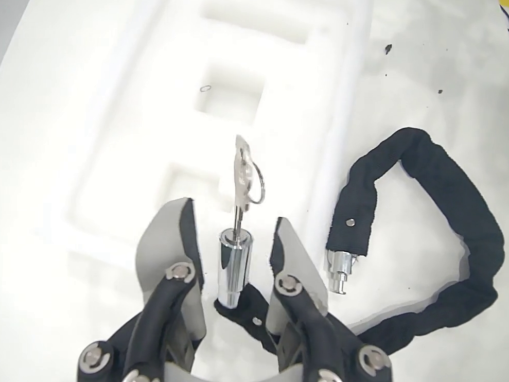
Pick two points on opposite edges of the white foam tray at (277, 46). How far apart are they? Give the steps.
Actual size ≈ 20.2 cm
Edge pixels: (91, 101), (339, 157)
Size in pixels = √((339 − 91)² + (157 − 101)²) = 254 px
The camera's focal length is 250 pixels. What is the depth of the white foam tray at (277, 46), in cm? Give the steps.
Distance from the camera = focal length × actual size / size in pixels = 250 × 20.2 / 254 = 19.9 cm
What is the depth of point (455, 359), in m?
0.202
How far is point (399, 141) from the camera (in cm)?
21.6
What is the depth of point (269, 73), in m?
0.209
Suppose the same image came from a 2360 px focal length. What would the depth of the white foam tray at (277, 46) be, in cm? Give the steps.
Distance from the camera = focal length × actual size / size in pixels = 2360 × 20.2 / 254 = 187.7 cm
